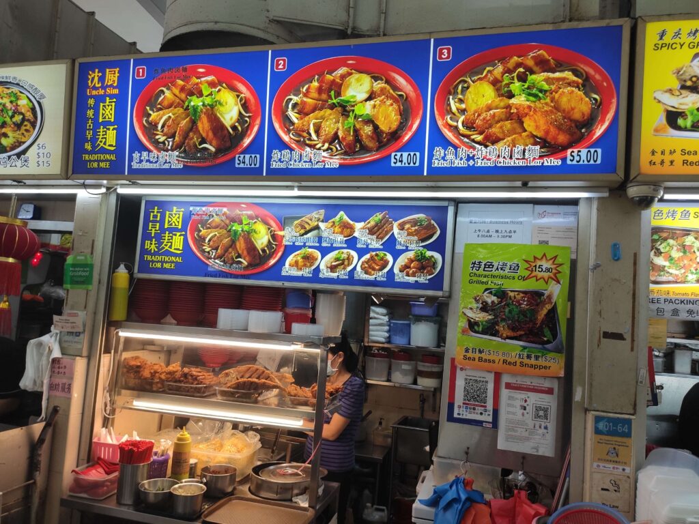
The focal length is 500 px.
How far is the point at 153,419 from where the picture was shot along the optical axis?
14.4 feet

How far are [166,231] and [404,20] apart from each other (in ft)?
8.69

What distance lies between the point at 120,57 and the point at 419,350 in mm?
4595

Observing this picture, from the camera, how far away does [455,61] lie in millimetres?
3123

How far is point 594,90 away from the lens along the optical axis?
9.50 ft

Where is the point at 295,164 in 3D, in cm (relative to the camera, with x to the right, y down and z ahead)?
(-37, -67, 339)

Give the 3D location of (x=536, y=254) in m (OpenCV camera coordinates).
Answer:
(1.25, -0.05, 3.31)

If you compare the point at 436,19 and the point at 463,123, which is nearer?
the point at 463,123

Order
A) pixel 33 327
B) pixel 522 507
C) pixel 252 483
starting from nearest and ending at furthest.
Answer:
1. pixel 522 507
2. pixel 252 483
3. pixel 33 327

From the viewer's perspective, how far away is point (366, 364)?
6.48 meters

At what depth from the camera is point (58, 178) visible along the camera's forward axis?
3885 millimetres

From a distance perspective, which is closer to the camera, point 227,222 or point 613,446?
point 613,446

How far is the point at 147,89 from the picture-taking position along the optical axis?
3.73 metres

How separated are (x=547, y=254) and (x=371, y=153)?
1354 millimetres

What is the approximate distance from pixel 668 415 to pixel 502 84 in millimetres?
4399

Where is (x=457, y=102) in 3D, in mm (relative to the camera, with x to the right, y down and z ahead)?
(679, -1006, 3127)

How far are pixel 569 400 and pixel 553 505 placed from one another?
2.14ft

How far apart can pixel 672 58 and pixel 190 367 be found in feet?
12.6

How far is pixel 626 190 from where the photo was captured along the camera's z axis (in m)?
2.91

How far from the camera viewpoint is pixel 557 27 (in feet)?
9.70

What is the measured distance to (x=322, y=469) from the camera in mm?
3654

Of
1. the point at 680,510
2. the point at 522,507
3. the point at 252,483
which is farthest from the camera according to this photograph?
the point at 252,483

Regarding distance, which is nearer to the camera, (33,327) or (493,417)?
(493,417)
